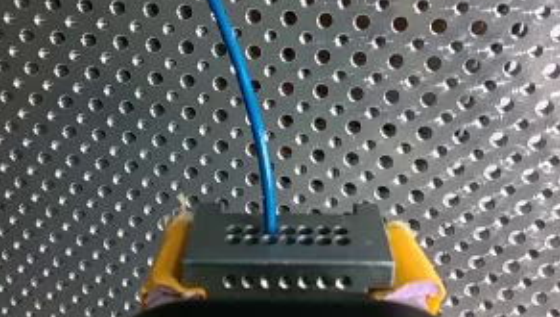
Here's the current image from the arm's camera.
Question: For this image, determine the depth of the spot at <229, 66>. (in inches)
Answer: The depth is 13.2 inches.

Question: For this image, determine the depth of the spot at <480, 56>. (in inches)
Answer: The depth is 12.1 inches.

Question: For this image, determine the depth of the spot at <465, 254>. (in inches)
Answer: The depth is 13.9 inches.

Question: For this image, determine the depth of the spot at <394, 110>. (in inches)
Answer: The depth is 12.9 inches.

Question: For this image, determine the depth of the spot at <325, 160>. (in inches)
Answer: The depth is 13.7 inches.

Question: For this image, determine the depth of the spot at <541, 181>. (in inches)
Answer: The depth is 12.9 inches.

